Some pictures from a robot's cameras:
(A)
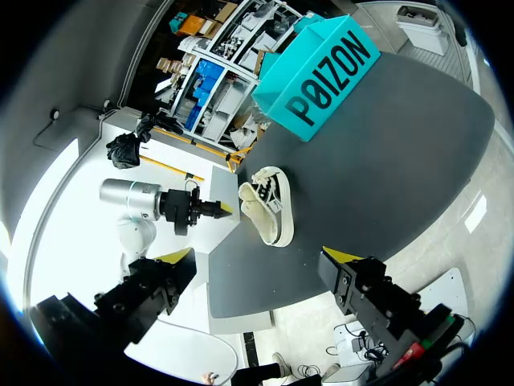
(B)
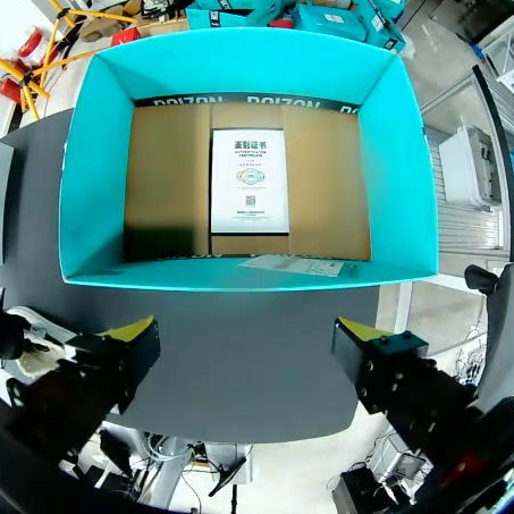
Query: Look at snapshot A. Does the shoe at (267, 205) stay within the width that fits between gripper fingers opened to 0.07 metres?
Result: No.
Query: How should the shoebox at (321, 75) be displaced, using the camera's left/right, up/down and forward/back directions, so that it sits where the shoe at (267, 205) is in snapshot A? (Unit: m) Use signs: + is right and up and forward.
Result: -0.135, -0.323, 0.091
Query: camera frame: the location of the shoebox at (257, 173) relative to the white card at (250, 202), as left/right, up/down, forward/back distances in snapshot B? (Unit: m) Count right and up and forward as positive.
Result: 0.012, 0.045, 0.000
